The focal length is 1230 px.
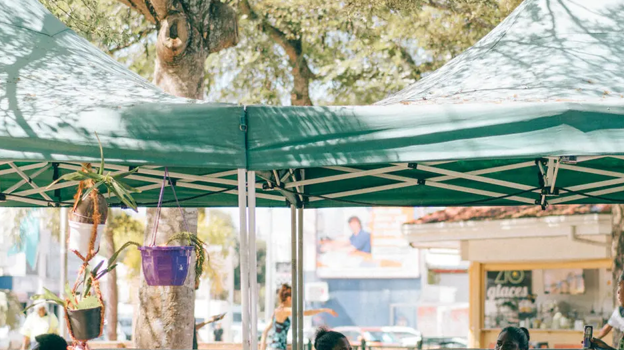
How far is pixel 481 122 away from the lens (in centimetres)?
557

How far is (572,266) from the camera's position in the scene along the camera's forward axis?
1740 centimetres

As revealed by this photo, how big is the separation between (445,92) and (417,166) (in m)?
1.40

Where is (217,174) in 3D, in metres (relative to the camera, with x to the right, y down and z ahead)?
(-0.66, -0.01, 8.66)

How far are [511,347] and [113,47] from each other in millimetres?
10082

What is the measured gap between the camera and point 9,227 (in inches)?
1909

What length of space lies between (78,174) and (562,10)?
3038 mm

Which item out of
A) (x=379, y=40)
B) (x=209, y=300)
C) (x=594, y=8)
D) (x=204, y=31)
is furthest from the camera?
(x=209, y=300)

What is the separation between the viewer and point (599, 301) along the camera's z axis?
56.5ft

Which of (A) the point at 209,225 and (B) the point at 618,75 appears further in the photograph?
(A) the point at 209,225

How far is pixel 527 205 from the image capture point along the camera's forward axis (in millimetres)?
8996

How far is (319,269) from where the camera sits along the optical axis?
6944cm

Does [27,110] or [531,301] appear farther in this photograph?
[531,301]

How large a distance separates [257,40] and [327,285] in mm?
54008

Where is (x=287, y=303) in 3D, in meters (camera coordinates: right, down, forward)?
(-0.26, 1.35, 12.83)

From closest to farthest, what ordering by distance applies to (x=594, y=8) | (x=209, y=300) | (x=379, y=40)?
(x=594, y=8) → (x=379, y=40) → (x=209, y=300)

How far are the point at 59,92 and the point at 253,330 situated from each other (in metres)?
1.59

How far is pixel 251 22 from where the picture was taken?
16.7 metres

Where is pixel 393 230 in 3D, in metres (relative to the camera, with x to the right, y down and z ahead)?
(4.39, 3.02, 66.51)

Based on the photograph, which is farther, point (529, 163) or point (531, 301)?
point (531, 301)

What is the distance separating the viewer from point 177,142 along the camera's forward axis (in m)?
5.75

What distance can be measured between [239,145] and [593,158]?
11.4 feet

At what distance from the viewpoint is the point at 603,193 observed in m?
8.98
